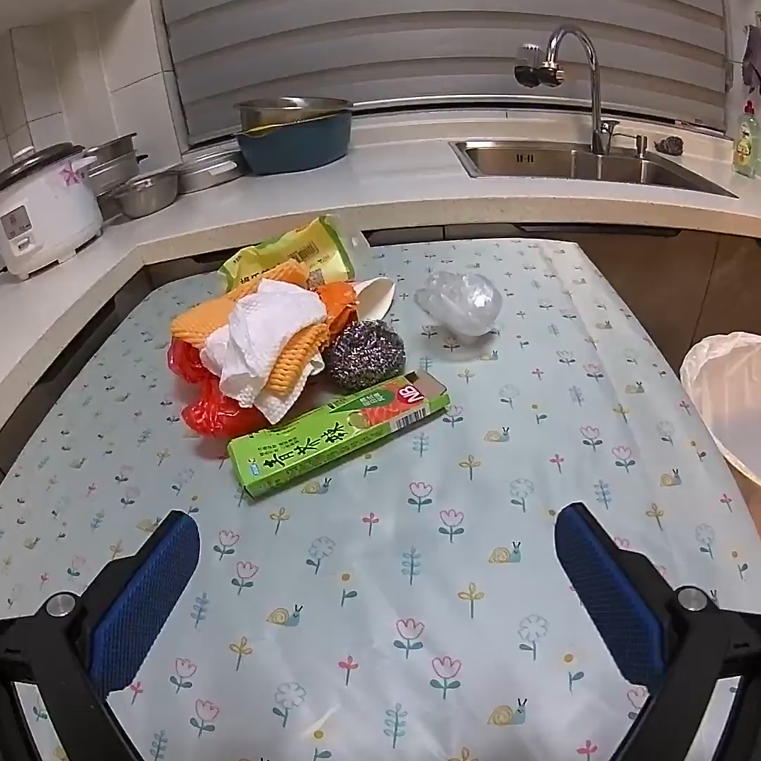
> With col = 1 - int(2 * x / width), which index would the rice cooker get, column 1 or column 0?
Column 1
> Is it false that the rice cooker sits right of the photo's centre?
Yes
